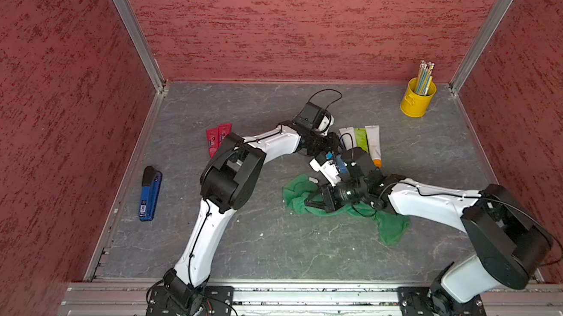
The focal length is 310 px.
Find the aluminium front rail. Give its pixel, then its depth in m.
(527, 303), 0.771 m
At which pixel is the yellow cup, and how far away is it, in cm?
(414, 104), 108.1 cm
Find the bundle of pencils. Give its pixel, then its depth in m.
(426, 69), 1.054 m
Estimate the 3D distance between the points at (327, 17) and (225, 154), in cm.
62.9
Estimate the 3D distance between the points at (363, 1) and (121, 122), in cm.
87.7
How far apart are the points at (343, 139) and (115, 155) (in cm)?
73.8
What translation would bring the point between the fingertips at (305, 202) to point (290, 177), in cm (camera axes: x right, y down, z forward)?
-4.1, -3.8, 13.7
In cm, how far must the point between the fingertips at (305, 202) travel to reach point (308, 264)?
15.7
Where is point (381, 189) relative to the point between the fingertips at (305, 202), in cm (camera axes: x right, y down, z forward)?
15.6, -7.9, -17.6
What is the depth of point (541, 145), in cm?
84.5
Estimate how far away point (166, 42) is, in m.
1.121
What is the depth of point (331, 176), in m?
0.799
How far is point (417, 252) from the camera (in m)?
0.838
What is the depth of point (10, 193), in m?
0.612
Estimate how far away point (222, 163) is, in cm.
61.1
